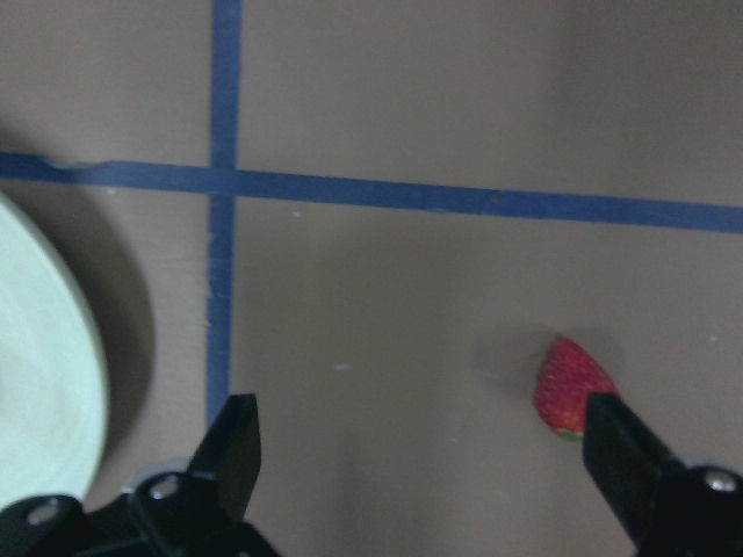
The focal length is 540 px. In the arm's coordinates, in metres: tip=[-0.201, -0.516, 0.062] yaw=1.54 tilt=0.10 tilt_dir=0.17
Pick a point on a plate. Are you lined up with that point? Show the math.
Plate: pixel (52, 362)
Going straight down, the gripper lands at: (410, 328)
Gap right in the image ≈ -0.139 m
Gap up in the image ≈ -0.006 m
Image right, in the arm's axes = (cos(yaw), sin(yaw)) = (cos(1.54), sin(1.54)) = (0.031, 1.000)
Image up, in the arm's axes = (-sin(yaw), cos(yaw)) = (-1.000, 0.031)
Move = gap right · image right + gap up · image up = -0.139 · (0.031, 1.000) + (-0.006) · (-1.000, 0.031) = (0.002, -0.139) m
Goal = tip + move = (-0.201, -0.516) + (0.002, -0.139) = (-0.199, -0.655) m
Distance to move = √(0.002² + (-0.139)²) = 0.139 m
Lined up (within 0.02 m)? 0.139 ≥ 0.02, so no
